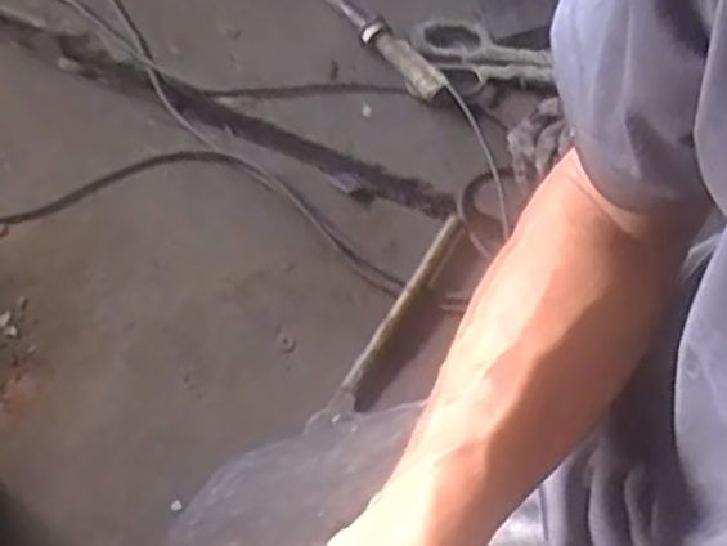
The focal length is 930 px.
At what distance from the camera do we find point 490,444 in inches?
13.58

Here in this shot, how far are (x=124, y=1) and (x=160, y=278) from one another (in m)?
0.315

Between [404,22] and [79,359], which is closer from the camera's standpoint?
[79,359]

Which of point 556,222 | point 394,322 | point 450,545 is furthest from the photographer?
point 394,322

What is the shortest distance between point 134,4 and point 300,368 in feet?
1.405

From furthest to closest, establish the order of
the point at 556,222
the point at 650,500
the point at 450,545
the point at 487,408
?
the point at 650,500
the point at 556,222
the point at 487,408
the point at 450,545

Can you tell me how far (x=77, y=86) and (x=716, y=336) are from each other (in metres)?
0.733

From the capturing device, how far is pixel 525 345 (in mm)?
371

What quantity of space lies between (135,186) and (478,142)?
31.7cm

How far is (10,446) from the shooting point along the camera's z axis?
30.24 inches

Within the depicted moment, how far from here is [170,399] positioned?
2.535 ft

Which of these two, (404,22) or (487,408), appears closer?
(487,408)

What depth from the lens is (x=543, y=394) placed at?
36.6 cm

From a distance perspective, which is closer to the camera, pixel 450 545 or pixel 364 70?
pixel 450 545

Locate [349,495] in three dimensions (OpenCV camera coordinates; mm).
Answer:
(-8, 130, 543)

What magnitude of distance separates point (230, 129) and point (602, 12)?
56.9cm

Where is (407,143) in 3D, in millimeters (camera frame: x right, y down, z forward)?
(40, -119, 861)

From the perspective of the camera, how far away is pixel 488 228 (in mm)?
811

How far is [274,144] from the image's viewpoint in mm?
877

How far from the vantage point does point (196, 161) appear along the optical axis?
2.887 ft

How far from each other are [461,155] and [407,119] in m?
0.062

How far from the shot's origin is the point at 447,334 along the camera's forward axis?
0.785 meters

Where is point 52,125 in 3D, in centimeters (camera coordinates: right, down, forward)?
(-29.1, -13.8, 89.3)
